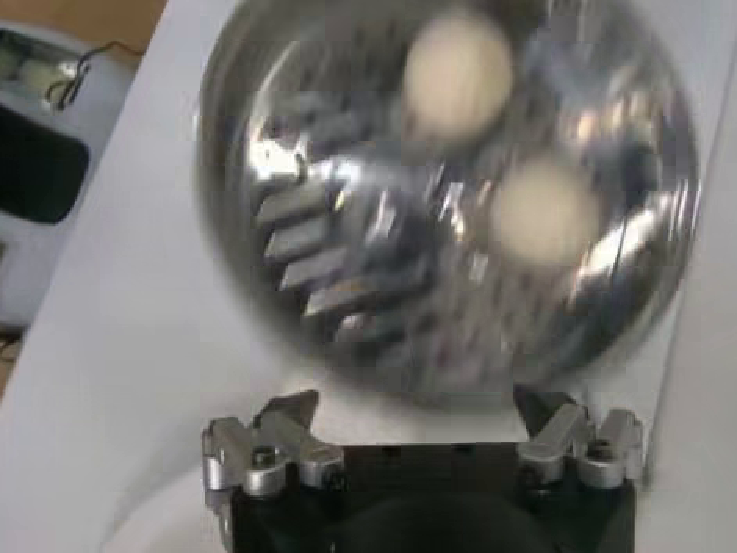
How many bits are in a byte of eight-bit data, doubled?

16 bits

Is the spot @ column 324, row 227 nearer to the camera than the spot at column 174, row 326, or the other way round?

the spot @ column 324, row 227

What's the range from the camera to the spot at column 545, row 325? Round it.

33 cm

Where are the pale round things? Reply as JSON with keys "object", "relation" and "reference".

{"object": "pale round things", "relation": "in", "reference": "shiny round metal object"}

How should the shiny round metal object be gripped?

Gently, by its rim

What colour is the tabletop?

White

